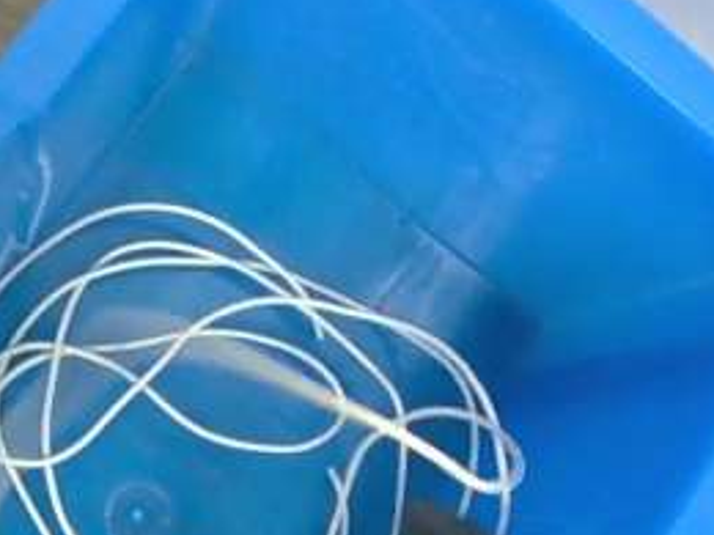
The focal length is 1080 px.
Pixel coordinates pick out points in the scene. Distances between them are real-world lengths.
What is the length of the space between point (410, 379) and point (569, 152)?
86 millimetres

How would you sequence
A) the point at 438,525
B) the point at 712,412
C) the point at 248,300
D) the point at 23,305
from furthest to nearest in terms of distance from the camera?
the point at 248,300
the point at 23,305
the point at 712,412
the point at 438,525

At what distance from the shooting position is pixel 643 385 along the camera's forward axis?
24.2cm

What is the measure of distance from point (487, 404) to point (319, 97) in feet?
0.308

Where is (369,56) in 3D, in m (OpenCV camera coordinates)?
(0.002, -0.047, 0.250)

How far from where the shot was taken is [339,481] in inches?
11.27

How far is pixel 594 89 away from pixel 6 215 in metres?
0.116

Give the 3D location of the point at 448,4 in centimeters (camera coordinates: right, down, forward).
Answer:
(1.7, -5.1, 22.1)

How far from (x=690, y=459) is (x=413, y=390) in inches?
4.05

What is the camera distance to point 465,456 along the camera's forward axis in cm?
29.3

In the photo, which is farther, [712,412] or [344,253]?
[344,253]

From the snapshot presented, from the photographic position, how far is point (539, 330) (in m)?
0.306

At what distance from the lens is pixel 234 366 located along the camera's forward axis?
28.3 cm

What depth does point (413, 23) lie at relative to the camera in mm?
232

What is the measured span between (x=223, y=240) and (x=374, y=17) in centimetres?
7.8

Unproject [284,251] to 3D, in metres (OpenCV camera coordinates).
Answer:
(-0.020, -0.004, 0.292)

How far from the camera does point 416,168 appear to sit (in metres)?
0.280

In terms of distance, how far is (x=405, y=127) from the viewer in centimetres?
26.6

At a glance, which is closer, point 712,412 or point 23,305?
point 712,412

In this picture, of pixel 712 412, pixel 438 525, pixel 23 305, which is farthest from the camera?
pixel 23 305

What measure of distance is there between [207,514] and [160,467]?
0.017 meters

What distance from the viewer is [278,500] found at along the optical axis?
28.0cm

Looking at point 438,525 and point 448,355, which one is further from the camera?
point 448,355
